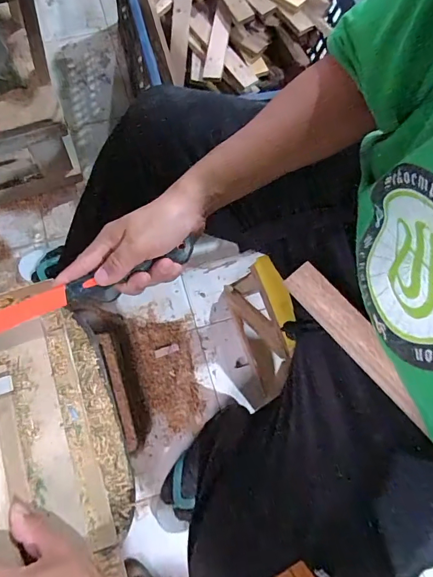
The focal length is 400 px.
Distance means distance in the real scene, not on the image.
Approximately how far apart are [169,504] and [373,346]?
2.080ft

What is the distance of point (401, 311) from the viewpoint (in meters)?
0.36

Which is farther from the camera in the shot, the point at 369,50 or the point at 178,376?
the point at 178,376

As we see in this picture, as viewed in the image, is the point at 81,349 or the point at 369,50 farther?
the point at 81,349

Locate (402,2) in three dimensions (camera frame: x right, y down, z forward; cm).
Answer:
(14.1, -22.0, 29.3)

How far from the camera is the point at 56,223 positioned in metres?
0.93

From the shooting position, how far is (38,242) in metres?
0.91

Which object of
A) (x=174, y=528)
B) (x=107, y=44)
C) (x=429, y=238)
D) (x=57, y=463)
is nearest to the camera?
(x=429, y=238)

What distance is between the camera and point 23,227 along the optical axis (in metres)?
0.92

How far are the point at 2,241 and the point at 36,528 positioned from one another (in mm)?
734

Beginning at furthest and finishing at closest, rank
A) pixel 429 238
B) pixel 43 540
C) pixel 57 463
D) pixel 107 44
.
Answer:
1. pixel 107 44
2. pixel 57 463
3. pixel 43 540
4. pixel 429 238

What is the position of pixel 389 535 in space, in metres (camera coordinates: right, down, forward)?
(0.150, 0.216, 0.432)

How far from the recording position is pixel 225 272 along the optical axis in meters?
1.00

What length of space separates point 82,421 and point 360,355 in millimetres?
293

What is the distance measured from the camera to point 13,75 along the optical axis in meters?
0.61

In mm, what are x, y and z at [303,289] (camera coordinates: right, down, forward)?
(89, -4, 449)

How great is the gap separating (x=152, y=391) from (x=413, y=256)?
68.9 centimetres

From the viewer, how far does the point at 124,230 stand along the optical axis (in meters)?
0.38

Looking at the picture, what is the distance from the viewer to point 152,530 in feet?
2.84

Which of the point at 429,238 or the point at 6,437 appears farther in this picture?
the point at 6,437

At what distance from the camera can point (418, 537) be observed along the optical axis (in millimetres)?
433

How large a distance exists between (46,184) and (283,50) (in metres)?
0.63

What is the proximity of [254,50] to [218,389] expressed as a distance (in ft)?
2.44
